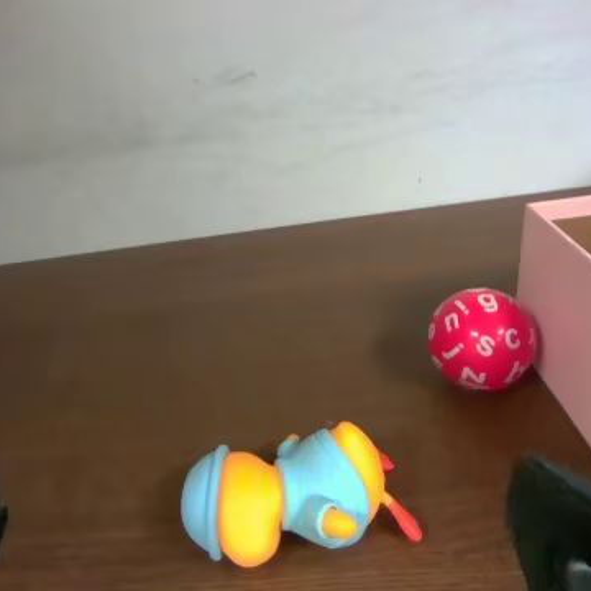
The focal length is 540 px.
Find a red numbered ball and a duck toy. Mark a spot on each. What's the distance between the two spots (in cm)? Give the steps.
Red numbered ball: at (481, 327), depth ~ 31.8 cm
Duck toy: at (314, 494), depth ~ 24.9 cm
Offset across the image ~ 13.0 cm
Depth offset = 31.8 - 24.9 = 6.9 cm
Total distance = sqrt(offset across the image**2 + depth offset**2) = sqrt(13.0**2 + 6.9**2) = 14.7 cm
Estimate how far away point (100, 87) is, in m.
0.57
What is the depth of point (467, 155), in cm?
58.8
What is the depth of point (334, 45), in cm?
54.0
